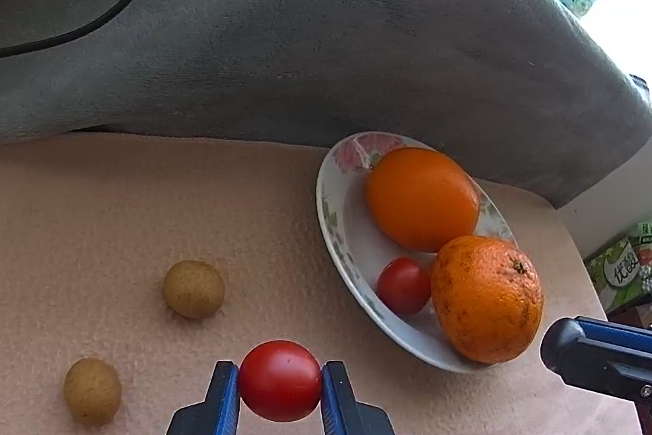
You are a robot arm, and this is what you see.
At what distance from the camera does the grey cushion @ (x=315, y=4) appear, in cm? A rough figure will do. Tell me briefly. 15cm or so.
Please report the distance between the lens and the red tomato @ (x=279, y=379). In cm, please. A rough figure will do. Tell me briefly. Looks like 11cm.
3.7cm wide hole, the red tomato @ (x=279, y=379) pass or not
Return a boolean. True
